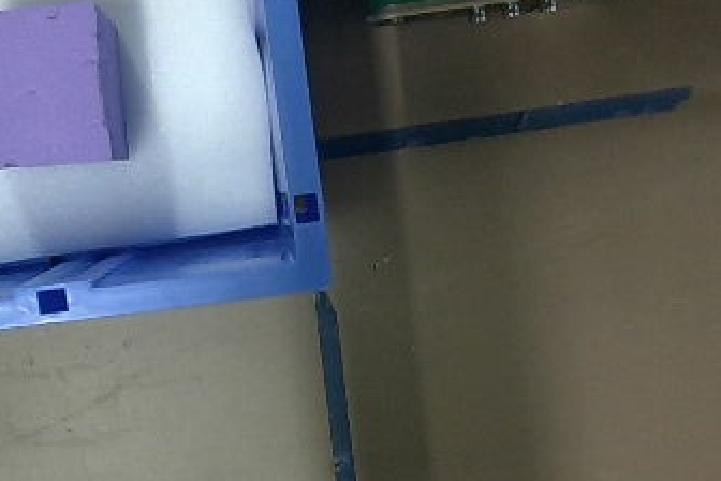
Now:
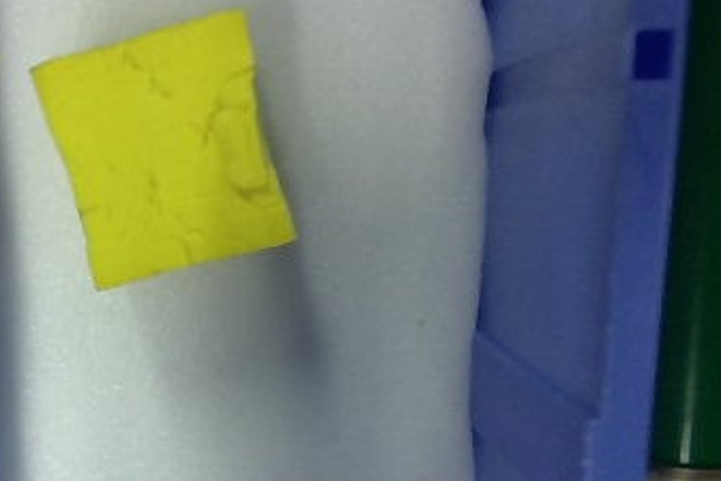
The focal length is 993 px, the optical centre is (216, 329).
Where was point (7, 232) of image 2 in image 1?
out of view
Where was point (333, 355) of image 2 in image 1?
out of view
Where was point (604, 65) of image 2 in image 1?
out of view
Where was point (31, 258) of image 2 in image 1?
out of view
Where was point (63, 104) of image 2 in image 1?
out of view
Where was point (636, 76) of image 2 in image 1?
out of view
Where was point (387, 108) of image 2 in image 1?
out of view
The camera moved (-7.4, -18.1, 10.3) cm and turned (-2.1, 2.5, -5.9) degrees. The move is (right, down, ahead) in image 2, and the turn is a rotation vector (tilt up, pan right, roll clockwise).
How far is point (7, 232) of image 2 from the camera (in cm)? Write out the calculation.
Same point in image 1: out of view, so can't triangulate
Estimated depth: about 32.2 cm
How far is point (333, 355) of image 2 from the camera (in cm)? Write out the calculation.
Same point in image 1: out of view, so can't triangulate
Estimated depth: about 32.9 cm
